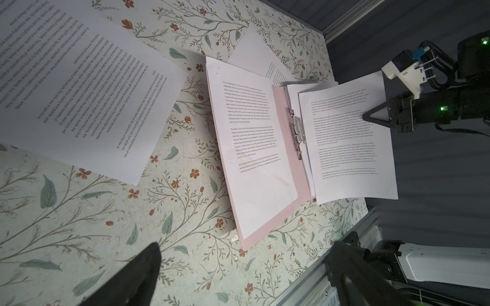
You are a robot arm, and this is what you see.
**Question:** The distance from the gripper fingertips to the open folder @ 281,106 is what? Answer in inches. No need to be exact. Write numbers in words.
**Answer:** seventeen inches

